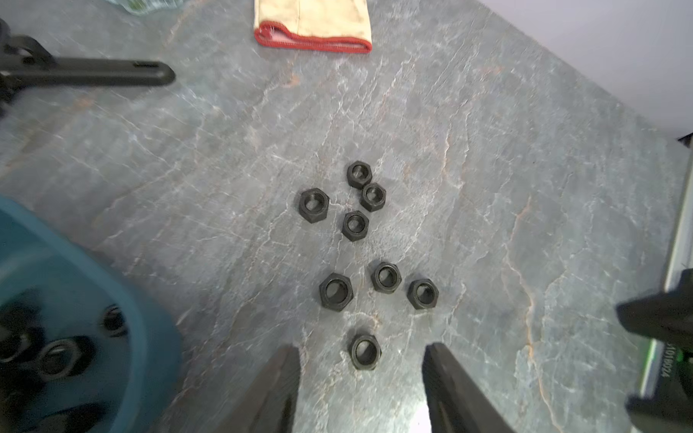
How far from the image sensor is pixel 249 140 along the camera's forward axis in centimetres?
24.0

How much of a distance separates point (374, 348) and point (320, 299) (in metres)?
0.051

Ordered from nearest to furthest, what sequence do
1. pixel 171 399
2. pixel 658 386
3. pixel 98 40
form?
pixel 171 399 < pixel 658 386 < pixel 98 40

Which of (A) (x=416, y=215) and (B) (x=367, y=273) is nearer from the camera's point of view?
(B) (x=367, y=273)

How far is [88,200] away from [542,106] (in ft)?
1.525

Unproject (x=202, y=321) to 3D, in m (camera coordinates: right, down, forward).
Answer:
(-0.100, 0.068, 0.187)

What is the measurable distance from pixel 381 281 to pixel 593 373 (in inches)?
7.33

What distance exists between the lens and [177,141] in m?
0.232

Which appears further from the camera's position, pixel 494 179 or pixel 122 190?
pixel 494 179

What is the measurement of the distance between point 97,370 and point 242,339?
0.084m

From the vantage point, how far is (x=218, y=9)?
293 mm

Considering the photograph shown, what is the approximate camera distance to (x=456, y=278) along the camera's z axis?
8.56 inches

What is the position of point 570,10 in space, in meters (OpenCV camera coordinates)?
(0.288, -0.248, 0.312)

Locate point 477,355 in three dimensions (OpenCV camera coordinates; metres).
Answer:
(0.102, 0.101, 0.198)

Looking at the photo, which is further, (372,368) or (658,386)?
(658,386)

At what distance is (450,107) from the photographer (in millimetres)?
286

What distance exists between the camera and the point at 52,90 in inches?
9.21

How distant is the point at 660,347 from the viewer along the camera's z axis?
21.6 centimetres

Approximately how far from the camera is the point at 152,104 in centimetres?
24.1

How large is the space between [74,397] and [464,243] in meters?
0.288

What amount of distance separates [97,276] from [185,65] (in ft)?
0.713

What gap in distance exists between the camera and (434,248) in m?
0.225

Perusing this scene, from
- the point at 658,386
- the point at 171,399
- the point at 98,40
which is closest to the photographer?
the point at 171,399
